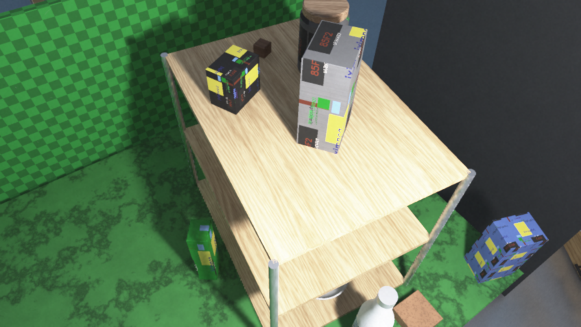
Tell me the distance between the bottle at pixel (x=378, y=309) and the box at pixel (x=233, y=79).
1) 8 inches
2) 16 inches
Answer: 2) 16 inches
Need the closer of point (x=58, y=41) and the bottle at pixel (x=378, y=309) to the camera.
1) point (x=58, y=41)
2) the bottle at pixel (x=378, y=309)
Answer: 2) the bottle at pixel (x=378, y=309)
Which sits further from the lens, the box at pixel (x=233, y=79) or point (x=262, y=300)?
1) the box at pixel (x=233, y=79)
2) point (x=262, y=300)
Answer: 2) point (x=262, y=300)
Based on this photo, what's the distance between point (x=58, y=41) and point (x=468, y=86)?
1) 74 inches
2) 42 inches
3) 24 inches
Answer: 2) 42 inches
